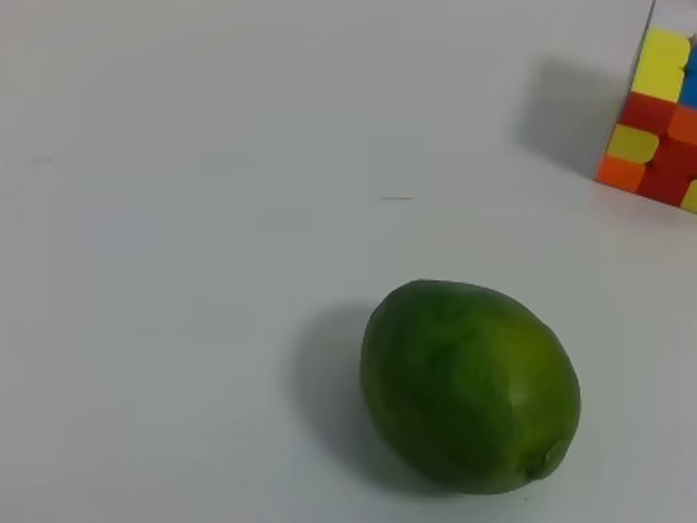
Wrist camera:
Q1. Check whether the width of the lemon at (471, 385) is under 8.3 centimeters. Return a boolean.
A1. True

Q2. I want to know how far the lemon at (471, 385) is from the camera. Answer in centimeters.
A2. 25.3

